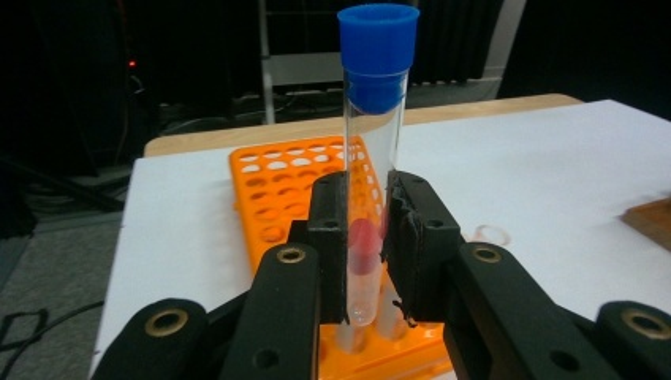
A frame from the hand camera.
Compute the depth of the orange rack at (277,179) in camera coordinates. 31 centimetres
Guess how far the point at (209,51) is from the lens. 156 centimetres
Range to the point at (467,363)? 7 centimetres
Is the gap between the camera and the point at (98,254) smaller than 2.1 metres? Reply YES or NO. YES
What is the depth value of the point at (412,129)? 50 centimetres
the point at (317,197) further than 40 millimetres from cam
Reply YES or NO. YES
